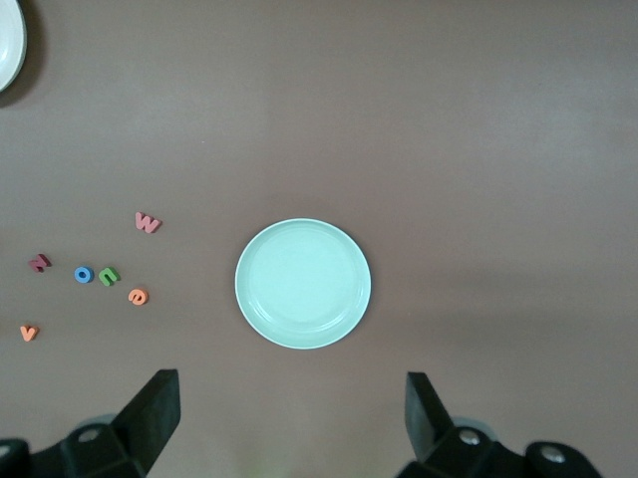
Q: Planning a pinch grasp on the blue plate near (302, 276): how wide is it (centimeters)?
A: 19.8
